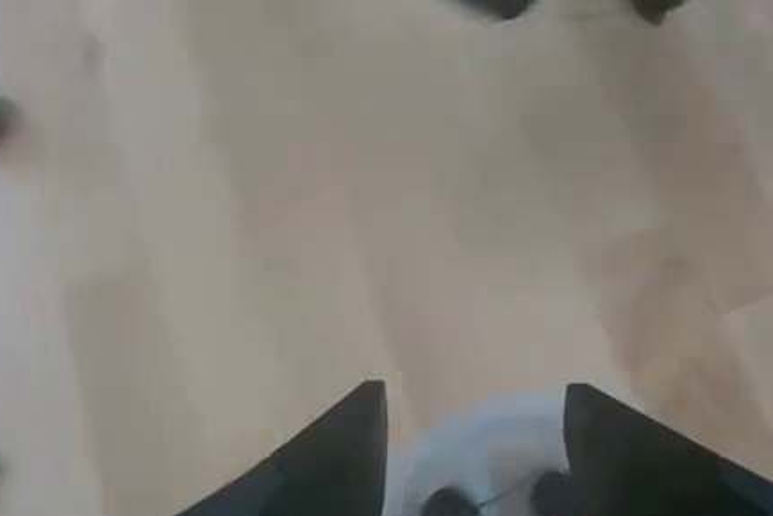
Input: In the picture from the camera on the wrist, what's the up/down difference between the cup at (484,482) and the gripper's direction line? Tell me briefly.
Output: You need 95 millimeters down.
Input: Teleop check — nudging the hand 60 millimeters forward, would it still be short of the cup at (484,482)? (Y/N)
Output: Y
